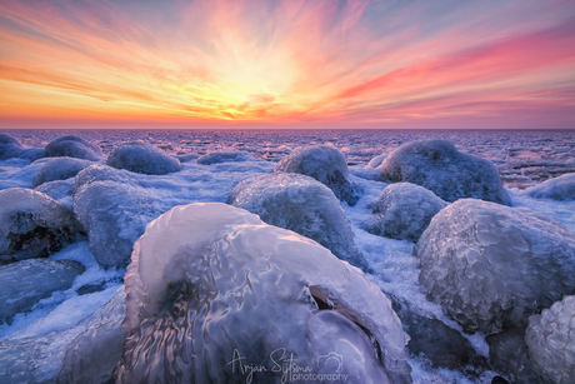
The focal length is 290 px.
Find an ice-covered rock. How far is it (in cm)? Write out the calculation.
Position in the image: (300, 210)
Endpoints: (244, 180), (365, 262)
Apparent size = √((365 − 244)² + (262 − 180)²) = 146 px
Real size ≈ 62.0 cm
Depth = focal length × real size / apparent size = 290 × 62.0 / 146 = 123.2 cm
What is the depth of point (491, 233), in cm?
90.2
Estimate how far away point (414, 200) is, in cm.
144.2
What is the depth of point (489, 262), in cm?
86.6
